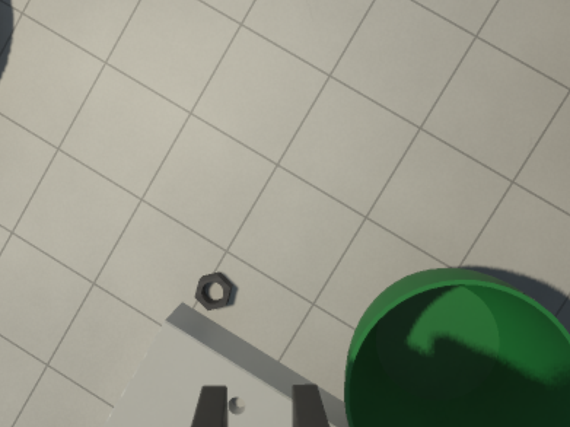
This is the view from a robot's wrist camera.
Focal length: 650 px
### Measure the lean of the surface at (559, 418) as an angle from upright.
4 deg

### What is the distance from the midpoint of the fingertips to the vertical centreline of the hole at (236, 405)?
0.029 meters

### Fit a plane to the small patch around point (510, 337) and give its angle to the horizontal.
67 deg

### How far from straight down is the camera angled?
8 deg

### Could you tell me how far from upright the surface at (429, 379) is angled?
90 deg

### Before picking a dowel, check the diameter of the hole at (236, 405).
0.005 meters

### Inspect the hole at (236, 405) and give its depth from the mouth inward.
0.005 meters

